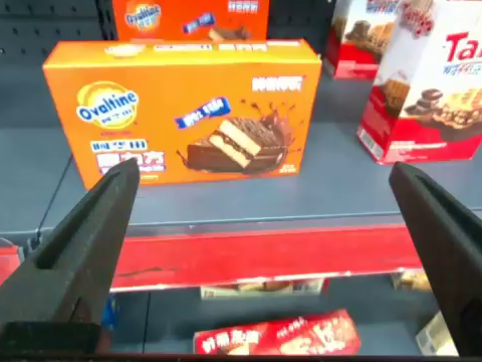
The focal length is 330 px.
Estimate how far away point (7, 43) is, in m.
0.43
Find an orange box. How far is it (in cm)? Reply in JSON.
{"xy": [187, 109], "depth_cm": 24.2}
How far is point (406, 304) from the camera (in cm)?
65.8
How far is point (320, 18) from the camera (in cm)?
48.7
